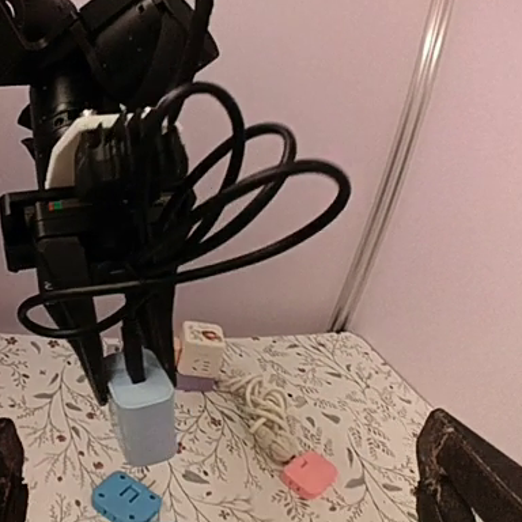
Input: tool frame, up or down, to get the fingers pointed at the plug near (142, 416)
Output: Down.
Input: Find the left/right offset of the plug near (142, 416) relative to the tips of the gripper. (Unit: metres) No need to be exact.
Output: Left: 0.03 m.
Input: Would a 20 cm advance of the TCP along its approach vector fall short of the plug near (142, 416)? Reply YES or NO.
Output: NO.
